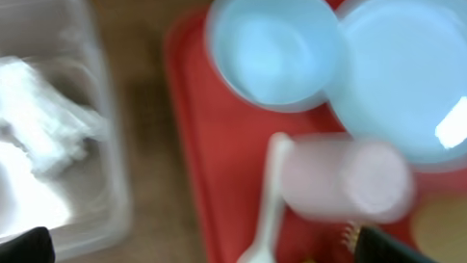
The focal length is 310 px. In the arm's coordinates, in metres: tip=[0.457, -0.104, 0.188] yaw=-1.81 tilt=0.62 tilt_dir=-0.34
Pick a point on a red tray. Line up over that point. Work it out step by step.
Red tray: at (228, 128)
Spot straight below the gripper: (188, 202)
Offset right in the picture ≈ 0.037 m
Offset up in the picture ≈ 0.070 m
Picture right, in the arm's axes = (cos(yaw), sin(yaw)) = (cos(-1.81), sin(-1.81)) = (-0.237, -0.972)
Picture up, in the arm's axes = (-sin(yaw), cos(yaw)) = (0.972, -0.237)
Move = offset right × picture right + offset up × picture up = 0.037 × (-0.237, -0.972) + 0.070 × (0.972, -0.237) = (0.059, -0.053) m
Goal = tip + move = (0.457, -0.104) + (0.059, -0.053) = (0.516, -0.157) m
Distance to move = √(0.059² + (-0.053)²) = 0.079 m
Already lined up (within 0.02 m)? 0.079 ≥ 0.02, so no
